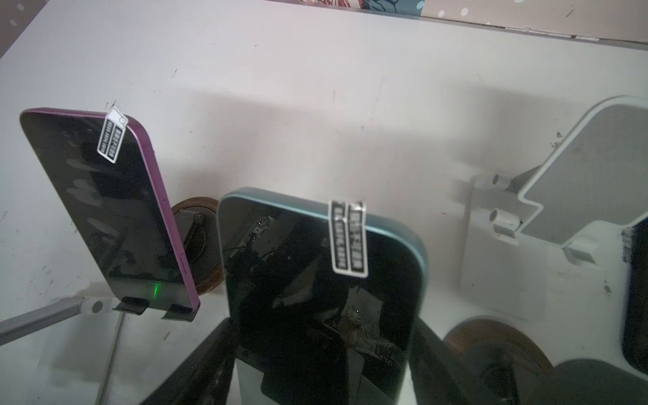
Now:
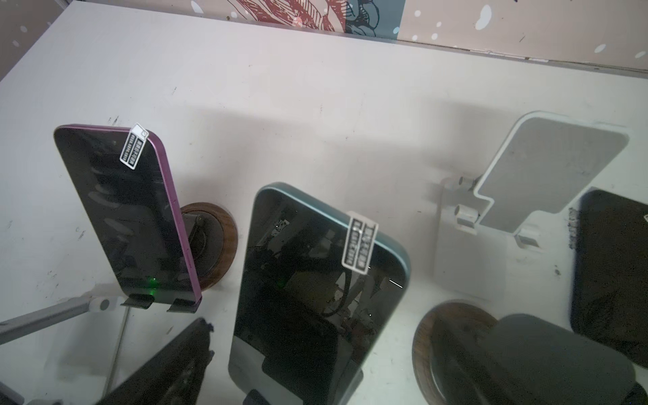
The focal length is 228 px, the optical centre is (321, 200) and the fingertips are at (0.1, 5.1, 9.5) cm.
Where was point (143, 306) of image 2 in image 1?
[136, 311]
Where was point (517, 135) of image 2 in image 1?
[588, 128]
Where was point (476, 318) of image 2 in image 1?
[509, 339]
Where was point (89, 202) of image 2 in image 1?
[68, 199]
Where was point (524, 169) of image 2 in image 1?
[589, 171]
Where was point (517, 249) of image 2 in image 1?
[565, 263]
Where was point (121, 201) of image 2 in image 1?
[103, 199]
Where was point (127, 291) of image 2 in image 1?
[119, 294]
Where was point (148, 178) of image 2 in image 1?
[131, 173]
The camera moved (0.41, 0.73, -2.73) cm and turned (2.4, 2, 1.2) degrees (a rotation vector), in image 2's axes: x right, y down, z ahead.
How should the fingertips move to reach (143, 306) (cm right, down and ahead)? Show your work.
Same point in image 1: (136, 311)
Lens distortion: small
With the camera's turn undone = (136, 311) rotated by (-2.4, -2, -1.2) degrees = (121, 331)
Shift in y = 331 - 306 = 25 px
Pixels from centre = 331 - 200 = 131 px
Depth = (focal length × move down - pixels from centre × move ahead) / shift = (228 × 0.73 - 131 × (-2.73)) / 25 = (166.44 - (-357.63)) / 25 = 524.07 / 25 = 21.0 cm
Right of the camera ≈ -16.5 cm
Down from the camera ≈ 9.2 cm
From the fingertips = (right, down, depth) - fingertips = (-16.5, 9.2, 21.0) - (0.1, 5.1, 9.5) = (-16.6, 4.1, 11.5) cm
If I closed now, would that point be between the fingertips? no
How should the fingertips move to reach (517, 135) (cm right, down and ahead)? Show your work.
Same point in image 1: (588, 128)
Lens distortion: small
With the camera's turn undone = (588, 128) rotated by (-2.4, -2, -1.2) degrees = (565, 136)
Shift in x = 565 - 517 = 48 px
Pixels from centre = 565 - 321 = 244 px
Depth = (focal length × move right - pixels from centre × move ahead) / shift = (228 × 0.41 - 244 × (-2.73)) / 48 = (93.48 - (-666.12)) / 48 = 759.6 / 48 = 15.8 cm
Right of the camera ≈ 13.6 cm
Down from the camera ≈ -4.2 cm
From the fingertips = (right, down, depth) - fingertips = (13.6, -4.2, 15.8) - (0.1, 5.1, 9.5) = (13.5, -9.3, 6.3) cm
If I closed now, would that point be between the fingertips? no
